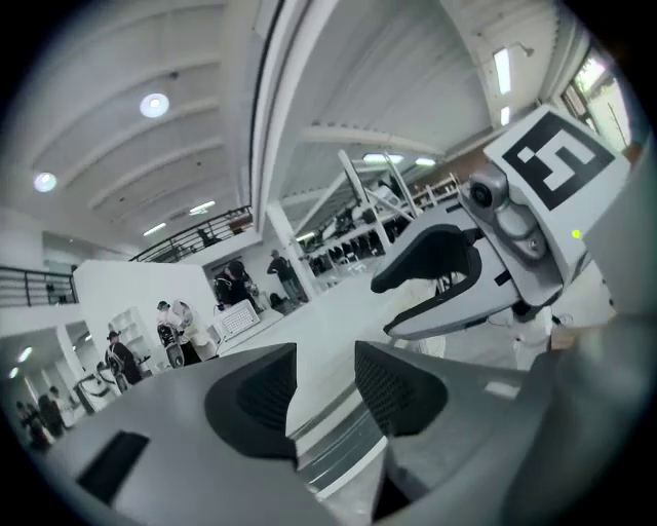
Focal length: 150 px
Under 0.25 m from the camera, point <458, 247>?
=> Yes
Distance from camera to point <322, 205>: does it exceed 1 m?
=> Yes
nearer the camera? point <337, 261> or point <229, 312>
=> point <229, 312>
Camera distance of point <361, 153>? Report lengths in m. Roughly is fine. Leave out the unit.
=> 2.6
